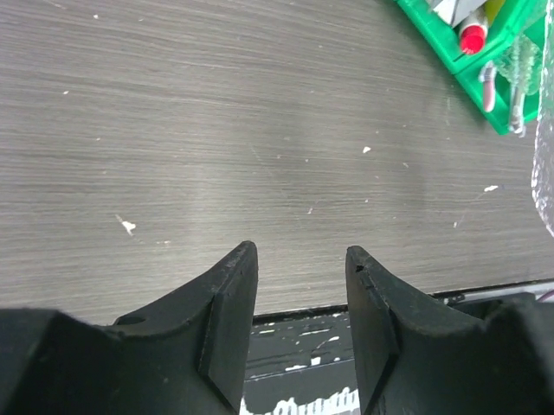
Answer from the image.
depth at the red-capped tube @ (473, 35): 41.9 centimetres
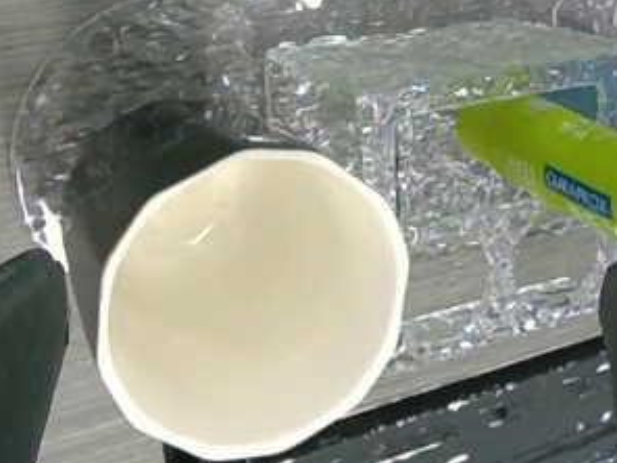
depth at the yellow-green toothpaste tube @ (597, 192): 24.7 centimetres
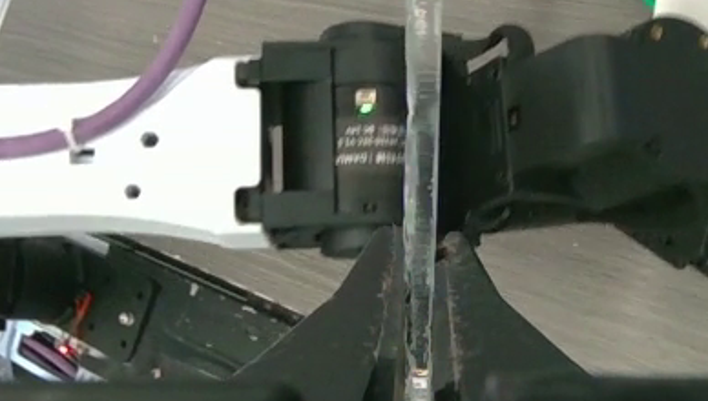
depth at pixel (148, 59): 70.0 centimetres
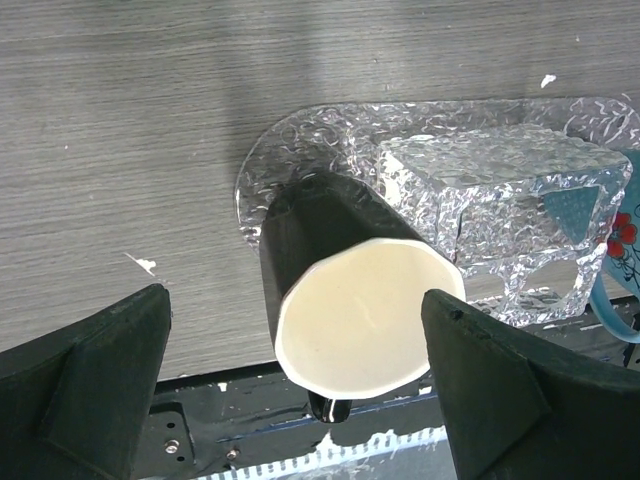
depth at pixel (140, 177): 24.5 centimetres
